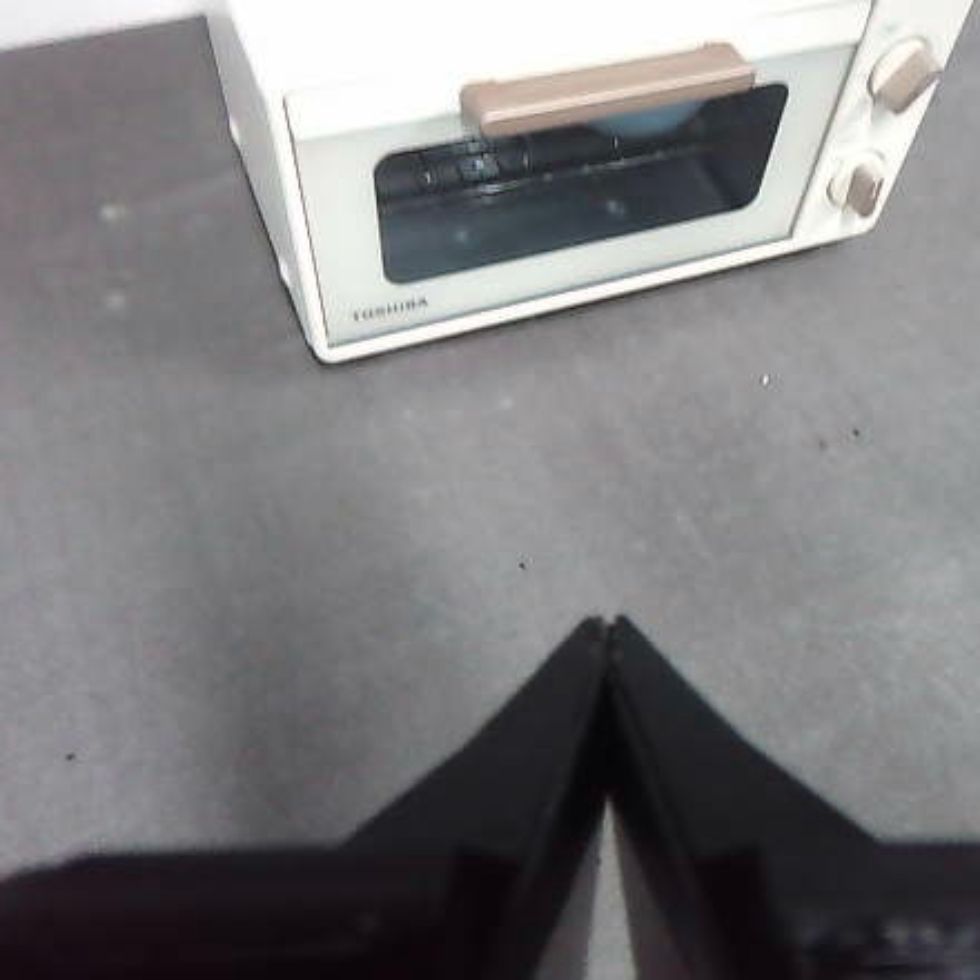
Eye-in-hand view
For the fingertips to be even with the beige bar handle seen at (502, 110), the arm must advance 344 mm.
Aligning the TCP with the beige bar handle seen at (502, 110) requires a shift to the left.
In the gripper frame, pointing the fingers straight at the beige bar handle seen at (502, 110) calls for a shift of 44 mm left and 55 mm up.
